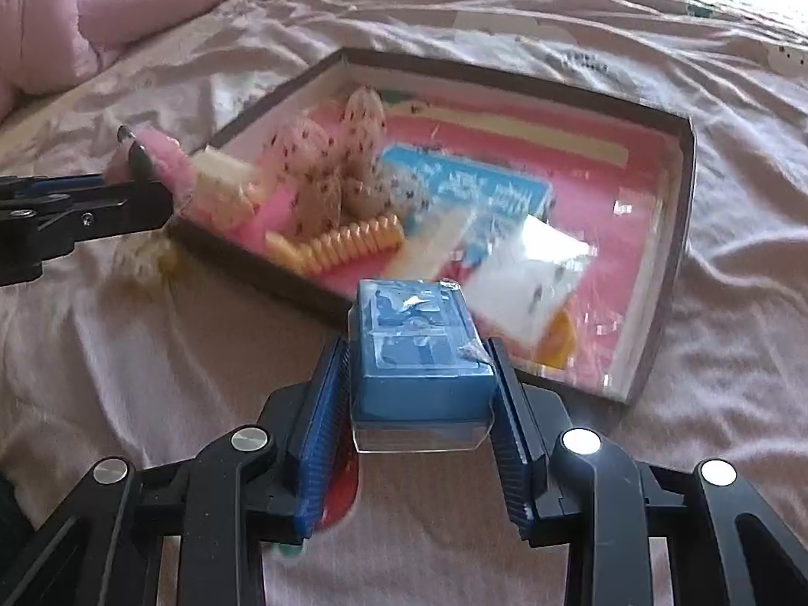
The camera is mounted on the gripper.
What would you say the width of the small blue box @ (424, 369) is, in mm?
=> 30mm
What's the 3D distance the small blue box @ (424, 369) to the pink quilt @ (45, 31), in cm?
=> 77.6cm
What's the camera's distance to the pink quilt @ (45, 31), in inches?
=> 19.8in
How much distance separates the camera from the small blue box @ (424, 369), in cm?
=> 9.7cm
